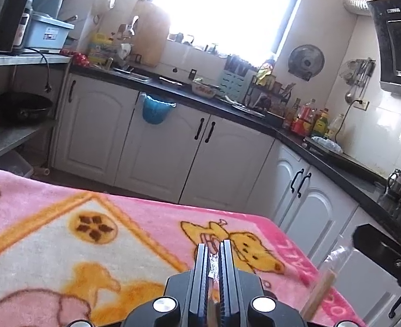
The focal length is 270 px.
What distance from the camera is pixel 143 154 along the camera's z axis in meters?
1.530

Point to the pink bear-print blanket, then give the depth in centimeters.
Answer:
[5,261], 29.1 centimeters

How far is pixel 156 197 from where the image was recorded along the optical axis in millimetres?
1638

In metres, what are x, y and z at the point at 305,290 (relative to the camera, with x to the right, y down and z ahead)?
(0.214, 0.255, 0.477)

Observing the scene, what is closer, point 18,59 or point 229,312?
point 229,312

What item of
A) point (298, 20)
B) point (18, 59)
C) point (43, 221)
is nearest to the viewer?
point (43, 221)

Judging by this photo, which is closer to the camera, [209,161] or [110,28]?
[209,161]

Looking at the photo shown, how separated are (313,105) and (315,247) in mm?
1137

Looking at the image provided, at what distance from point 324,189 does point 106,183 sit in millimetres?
1210

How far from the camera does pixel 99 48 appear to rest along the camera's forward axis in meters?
1.668

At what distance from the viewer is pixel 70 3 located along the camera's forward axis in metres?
1.375

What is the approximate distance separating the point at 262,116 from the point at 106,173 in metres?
1.058

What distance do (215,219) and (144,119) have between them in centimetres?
93.9

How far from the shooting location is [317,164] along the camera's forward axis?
1.091 meters

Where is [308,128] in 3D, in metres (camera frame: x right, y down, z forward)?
(0.737, -0.254, 1.752)

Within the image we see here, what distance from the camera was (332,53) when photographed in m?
1.939

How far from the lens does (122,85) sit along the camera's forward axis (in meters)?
1.387

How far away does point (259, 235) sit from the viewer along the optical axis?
64.2 centimetres
